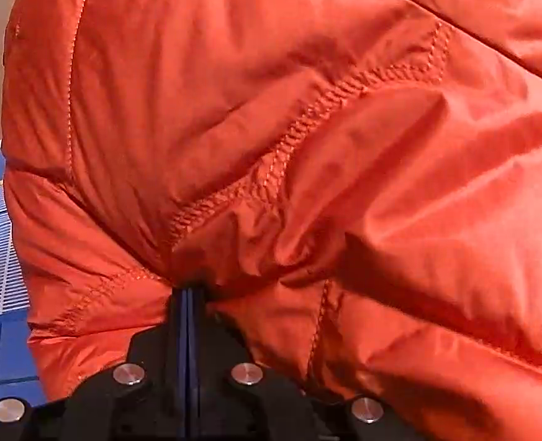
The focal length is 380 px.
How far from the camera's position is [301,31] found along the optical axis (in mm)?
84

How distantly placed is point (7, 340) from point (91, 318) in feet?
0.442

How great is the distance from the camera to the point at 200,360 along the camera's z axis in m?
0.081

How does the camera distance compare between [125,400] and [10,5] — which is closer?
[125,400]

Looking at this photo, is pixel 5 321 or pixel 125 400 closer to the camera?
pixel 125 400

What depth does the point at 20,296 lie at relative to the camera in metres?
0.212

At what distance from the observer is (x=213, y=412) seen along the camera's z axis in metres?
0.068

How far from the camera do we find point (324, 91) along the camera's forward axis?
0.087 m

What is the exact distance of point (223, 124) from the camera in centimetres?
9.2

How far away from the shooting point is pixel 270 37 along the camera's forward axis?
8.5 centimetres

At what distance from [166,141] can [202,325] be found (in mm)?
48

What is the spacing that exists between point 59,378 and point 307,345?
0.281 ft

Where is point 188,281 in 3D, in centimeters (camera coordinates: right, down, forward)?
(-2.4, 1.8, 10.9)

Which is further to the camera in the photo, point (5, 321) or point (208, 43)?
point (5, 321)

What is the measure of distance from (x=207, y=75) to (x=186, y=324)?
63 millimetres

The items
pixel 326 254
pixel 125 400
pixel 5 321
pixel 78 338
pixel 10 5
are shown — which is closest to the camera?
pixel 125 400

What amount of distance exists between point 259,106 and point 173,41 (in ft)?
0.094

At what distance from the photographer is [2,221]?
0.260 m

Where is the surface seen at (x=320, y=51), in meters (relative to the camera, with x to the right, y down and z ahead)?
(0.013, -0.040, 0.085)

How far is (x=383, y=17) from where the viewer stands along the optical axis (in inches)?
3.22

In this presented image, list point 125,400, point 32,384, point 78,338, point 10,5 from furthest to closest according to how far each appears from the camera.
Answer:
point 10,5 > point 32,384 > point 78,338 > point 125,400

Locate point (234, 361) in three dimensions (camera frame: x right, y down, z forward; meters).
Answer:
(-0.007, 0.032, 0.083)

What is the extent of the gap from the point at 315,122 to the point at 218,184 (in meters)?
0.029
